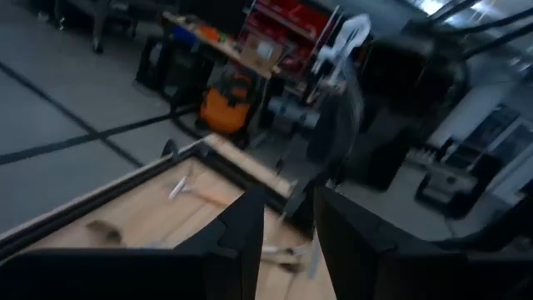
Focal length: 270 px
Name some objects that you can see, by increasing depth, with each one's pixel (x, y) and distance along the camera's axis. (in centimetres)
- wooden workbench: [144, 214]; 53.9 cm
- cardboard box: [264, 54]; 272.1 cm
- orange vacuum cleaner: [227, 107]; 273.8 cm
- wooden workbench: [226, 48]; 290.0 cm
- red storage rack: [301, 27]; 379.1 cm

